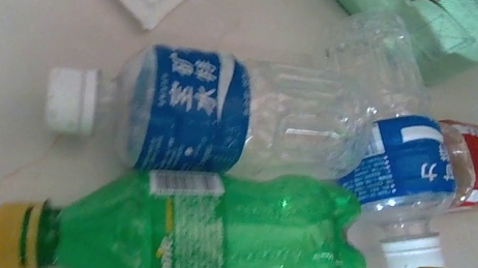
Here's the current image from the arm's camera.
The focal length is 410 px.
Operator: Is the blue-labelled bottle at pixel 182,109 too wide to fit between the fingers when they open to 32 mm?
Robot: yes
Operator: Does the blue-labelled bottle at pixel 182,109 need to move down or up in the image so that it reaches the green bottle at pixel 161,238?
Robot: down
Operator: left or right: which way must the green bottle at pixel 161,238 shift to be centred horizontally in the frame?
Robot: right
